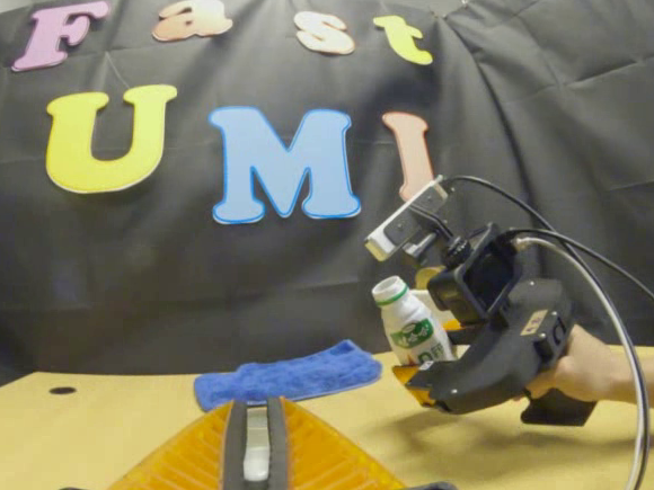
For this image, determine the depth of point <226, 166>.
~82.4 cm
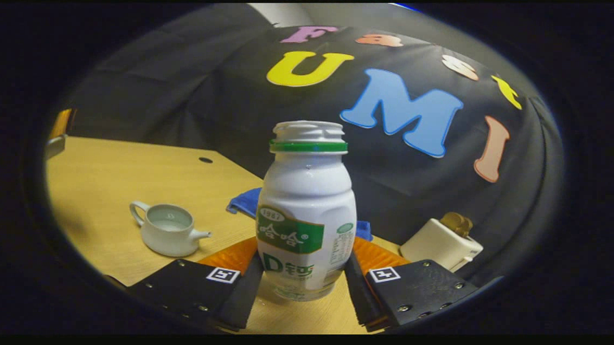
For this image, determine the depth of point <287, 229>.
~7.6 cm
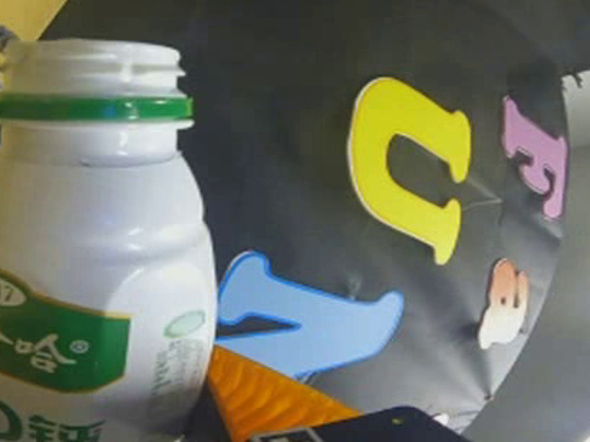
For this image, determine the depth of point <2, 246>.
~6.3 cm
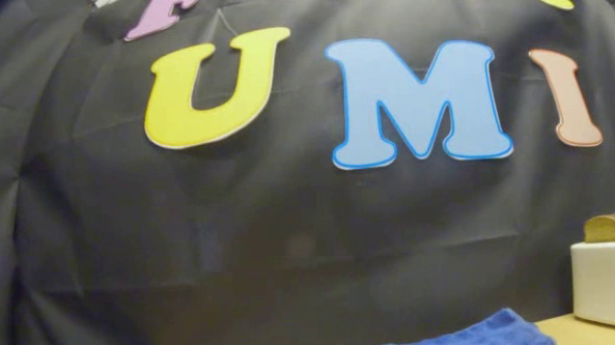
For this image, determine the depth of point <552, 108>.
~61.4 cm
